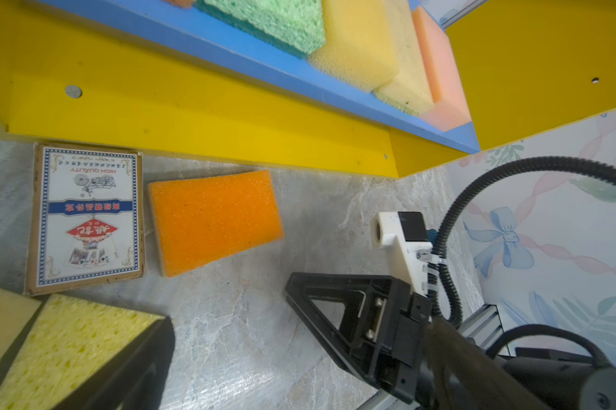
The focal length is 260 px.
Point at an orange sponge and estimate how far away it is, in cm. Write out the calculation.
Position in the image: (215, 215)
Edge pixels: (156, 230), (277, 209)
Size in the image = √((277 - 156)² + (230 - 209)²) = 123 px
Physical size ≈ 11.4 cm
Distance = focal length × physical size / size in the image = 260 × 11.4 / 123 = 24.1 cm
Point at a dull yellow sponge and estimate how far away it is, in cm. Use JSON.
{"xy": [82, 331], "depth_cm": 16.1}
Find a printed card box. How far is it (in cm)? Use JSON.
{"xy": [87, 227], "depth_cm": 17.3}
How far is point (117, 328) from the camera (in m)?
0.17
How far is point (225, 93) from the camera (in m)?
0.28
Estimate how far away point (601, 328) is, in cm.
53.3
